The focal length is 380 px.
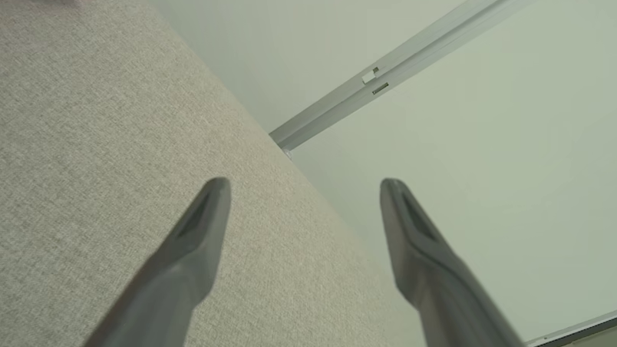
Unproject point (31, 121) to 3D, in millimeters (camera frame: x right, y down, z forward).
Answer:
(-150, -28, 194)

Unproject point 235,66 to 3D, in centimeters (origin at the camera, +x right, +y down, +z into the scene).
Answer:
(-14.1, -21.0, 72.8)

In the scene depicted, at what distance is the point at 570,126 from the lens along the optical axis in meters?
0.801

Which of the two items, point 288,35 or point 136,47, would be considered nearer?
point 136,47

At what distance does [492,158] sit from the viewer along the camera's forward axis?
2.779 ft

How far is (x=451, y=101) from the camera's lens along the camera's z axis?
30.69 inches

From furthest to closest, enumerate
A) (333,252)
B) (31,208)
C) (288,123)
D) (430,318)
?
(288,123), (333,252), (31,208), (430,318)

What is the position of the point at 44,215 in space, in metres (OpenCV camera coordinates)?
(-0.130, 0.021, 0.178)

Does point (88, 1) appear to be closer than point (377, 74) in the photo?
Yes

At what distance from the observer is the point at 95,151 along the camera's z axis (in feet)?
0.727

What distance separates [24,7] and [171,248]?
247 millimetres

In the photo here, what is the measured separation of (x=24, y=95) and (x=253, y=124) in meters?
0.268

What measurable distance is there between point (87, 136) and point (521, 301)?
47.75 inches

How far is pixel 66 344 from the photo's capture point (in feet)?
0.531

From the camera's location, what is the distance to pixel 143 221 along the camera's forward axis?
0.226 metres

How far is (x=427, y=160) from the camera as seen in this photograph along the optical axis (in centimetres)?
85.6

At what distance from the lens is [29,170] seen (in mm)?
182

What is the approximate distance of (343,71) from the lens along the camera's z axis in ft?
2.409

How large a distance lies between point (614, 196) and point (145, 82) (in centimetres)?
104.4

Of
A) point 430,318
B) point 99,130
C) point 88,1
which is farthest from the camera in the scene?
point 88,1

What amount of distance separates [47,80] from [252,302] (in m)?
0.197

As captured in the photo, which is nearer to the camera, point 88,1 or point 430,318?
point 430,318

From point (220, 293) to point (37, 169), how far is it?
0.133 m
